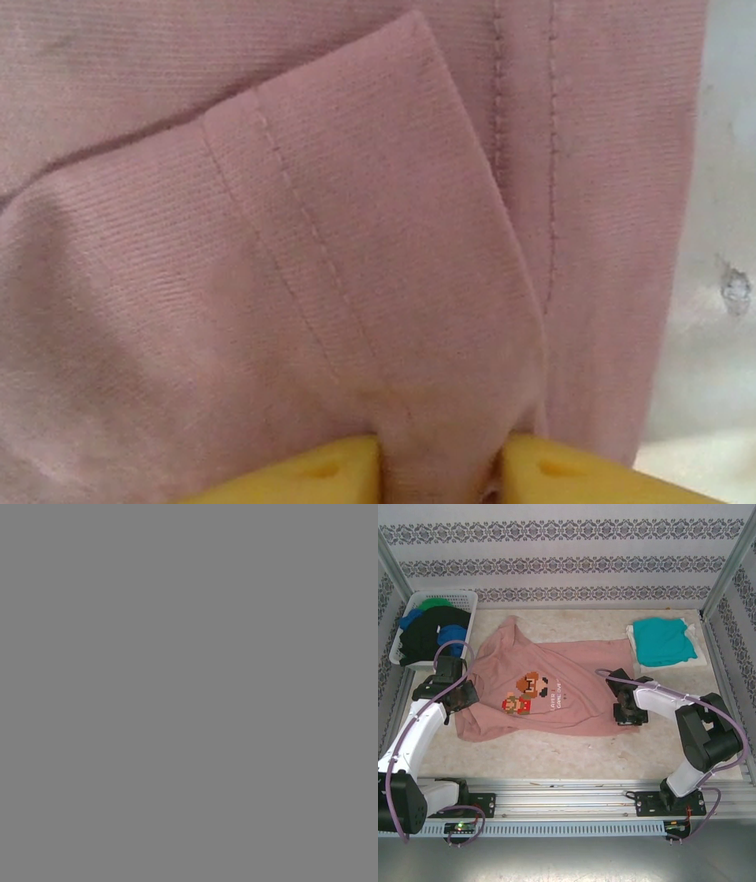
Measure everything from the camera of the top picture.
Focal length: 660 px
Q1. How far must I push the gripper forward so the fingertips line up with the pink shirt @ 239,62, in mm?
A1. 7 millimeters

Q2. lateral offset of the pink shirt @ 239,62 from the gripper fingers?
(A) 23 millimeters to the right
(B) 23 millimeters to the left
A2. B

